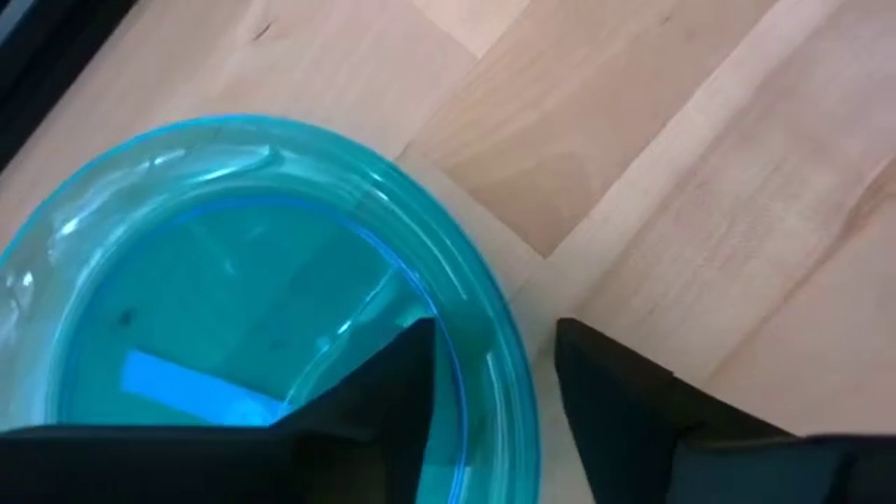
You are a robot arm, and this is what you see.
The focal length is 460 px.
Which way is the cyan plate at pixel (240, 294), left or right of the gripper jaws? Left.
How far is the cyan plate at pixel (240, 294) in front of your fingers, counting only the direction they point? 2.2 cm.
